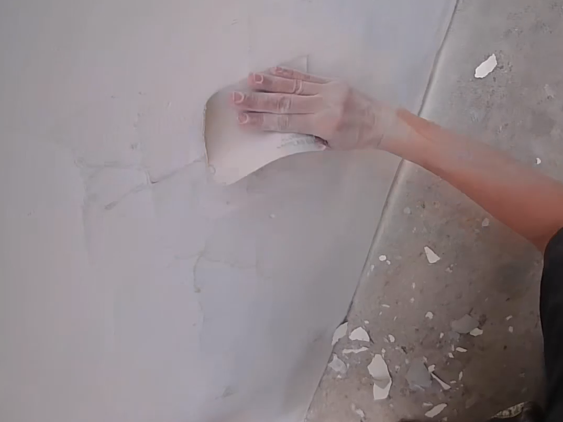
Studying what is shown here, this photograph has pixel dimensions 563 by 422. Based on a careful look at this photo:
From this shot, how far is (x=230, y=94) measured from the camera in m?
0.252

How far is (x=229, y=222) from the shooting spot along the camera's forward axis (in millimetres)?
322

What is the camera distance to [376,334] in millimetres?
609

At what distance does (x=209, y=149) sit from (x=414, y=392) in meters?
0.614

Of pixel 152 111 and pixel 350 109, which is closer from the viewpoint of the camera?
pixel 152 111

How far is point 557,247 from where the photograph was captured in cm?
19.8

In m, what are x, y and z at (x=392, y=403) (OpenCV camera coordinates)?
(0.223, 0.438, 0.600)

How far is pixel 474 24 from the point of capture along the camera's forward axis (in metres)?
0.399

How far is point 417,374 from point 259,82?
59.7 cm

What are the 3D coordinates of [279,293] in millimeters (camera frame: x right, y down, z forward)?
(-5, 113, 436)

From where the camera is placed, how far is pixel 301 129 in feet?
0.925

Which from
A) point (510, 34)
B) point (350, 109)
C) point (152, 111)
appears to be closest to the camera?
point (152, 111)

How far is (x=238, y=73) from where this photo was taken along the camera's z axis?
25.1 cm

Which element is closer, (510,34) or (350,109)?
(350,109)

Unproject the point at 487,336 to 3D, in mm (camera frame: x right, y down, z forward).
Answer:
(349, 226, 449)

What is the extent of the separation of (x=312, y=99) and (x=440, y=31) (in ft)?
1.119

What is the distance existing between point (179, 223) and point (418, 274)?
1.412 ft

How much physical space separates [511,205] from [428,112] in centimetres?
29.3

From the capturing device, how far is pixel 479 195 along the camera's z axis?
10.35 inches

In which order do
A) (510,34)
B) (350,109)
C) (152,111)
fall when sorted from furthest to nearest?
(510,34) → (350,109) → (152,111)

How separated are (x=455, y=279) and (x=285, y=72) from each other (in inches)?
17.04

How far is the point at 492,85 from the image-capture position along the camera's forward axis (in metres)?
0.401
